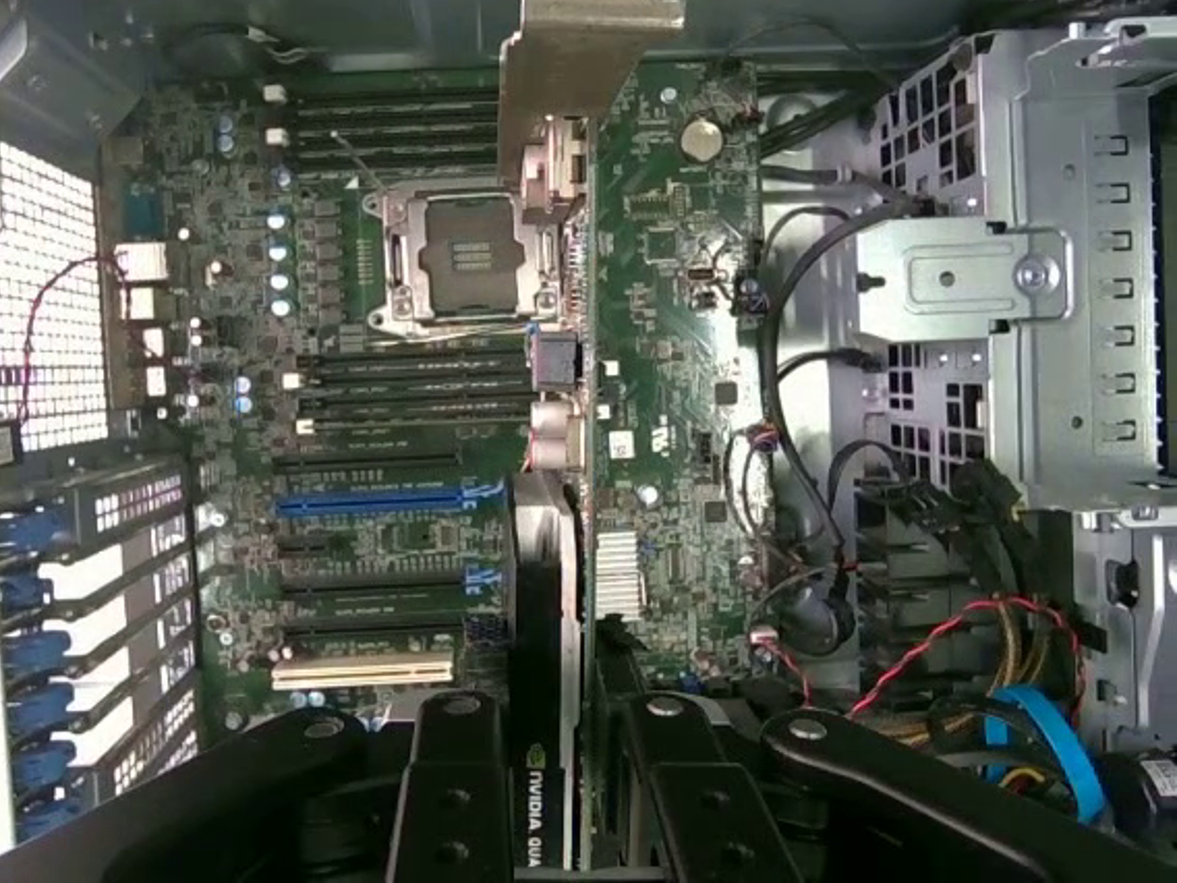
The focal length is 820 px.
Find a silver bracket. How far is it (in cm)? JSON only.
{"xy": [939, 276], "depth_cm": 32.1}
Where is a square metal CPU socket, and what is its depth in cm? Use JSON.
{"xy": [469, 266], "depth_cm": 39.3}
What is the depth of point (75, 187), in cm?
33.8
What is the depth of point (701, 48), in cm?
38.6
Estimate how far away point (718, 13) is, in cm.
34.4
